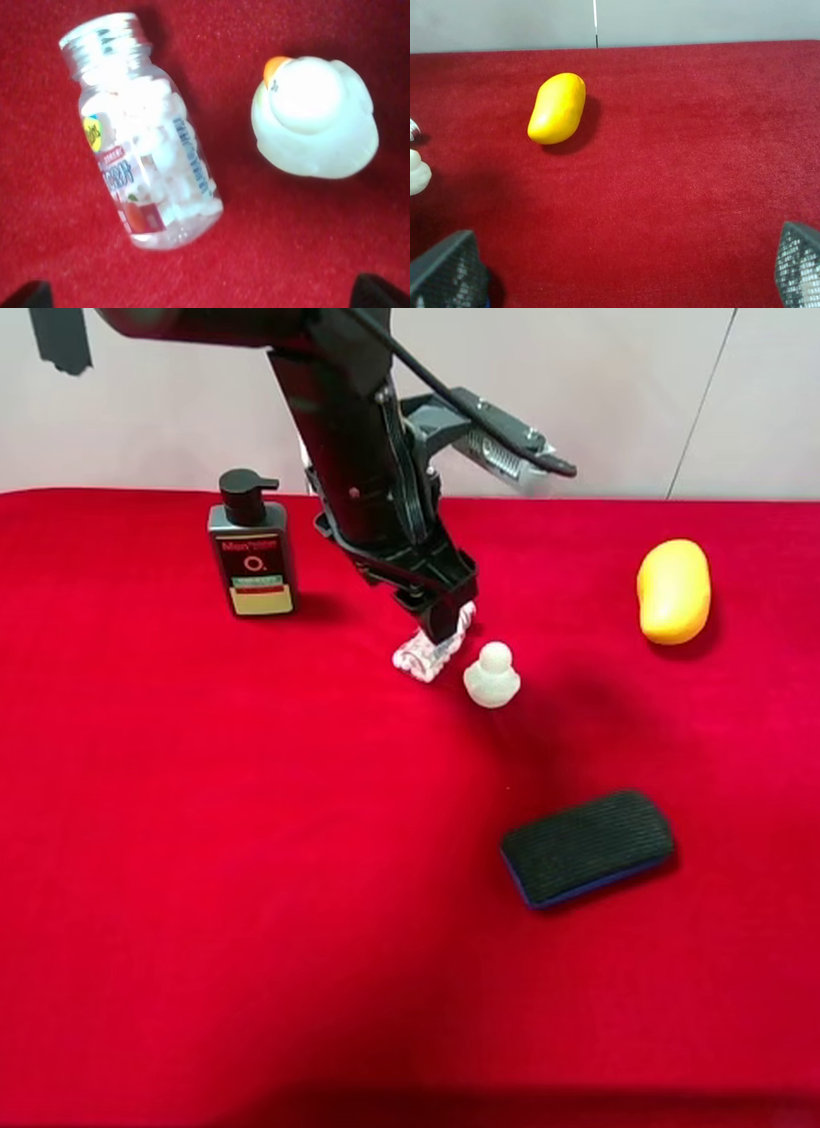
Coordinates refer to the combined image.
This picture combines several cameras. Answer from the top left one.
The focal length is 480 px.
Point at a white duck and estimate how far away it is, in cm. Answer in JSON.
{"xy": [315, 118], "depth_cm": 16.6}
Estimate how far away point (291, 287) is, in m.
0.214
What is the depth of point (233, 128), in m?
0.204
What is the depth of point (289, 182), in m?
0.207
